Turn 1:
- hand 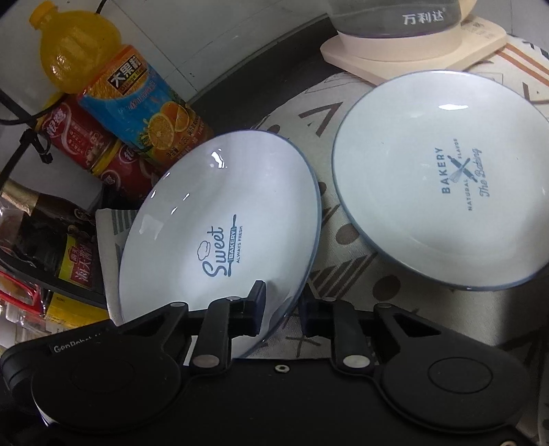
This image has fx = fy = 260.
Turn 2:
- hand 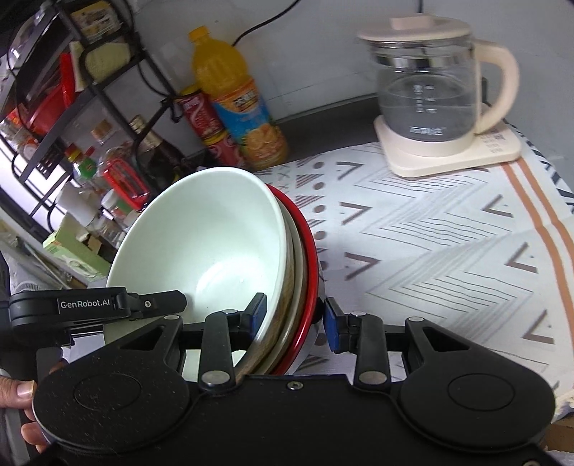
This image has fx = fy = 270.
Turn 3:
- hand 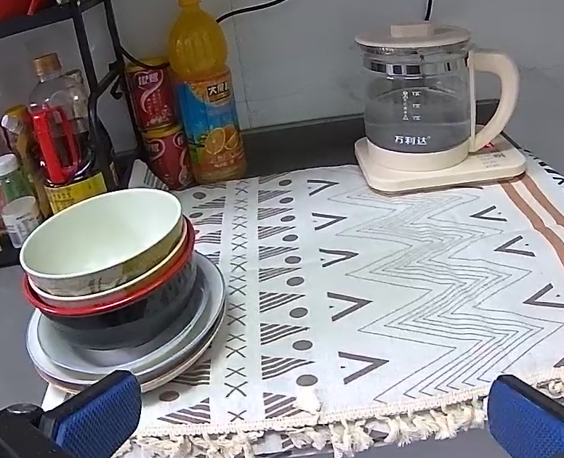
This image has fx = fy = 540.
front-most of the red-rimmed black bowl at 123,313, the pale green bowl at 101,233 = red-rimmed black bowl
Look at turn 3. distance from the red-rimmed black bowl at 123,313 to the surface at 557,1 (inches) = 31
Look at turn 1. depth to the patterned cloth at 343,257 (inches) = 6
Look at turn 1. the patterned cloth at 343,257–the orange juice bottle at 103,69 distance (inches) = 10
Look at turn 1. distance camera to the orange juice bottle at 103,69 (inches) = 6
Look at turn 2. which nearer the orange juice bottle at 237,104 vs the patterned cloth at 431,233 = patterned cloth
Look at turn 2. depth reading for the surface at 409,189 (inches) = 13
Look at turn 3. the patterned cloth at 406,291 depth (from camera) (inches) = 20
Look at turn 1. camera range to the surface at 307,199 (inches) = 6
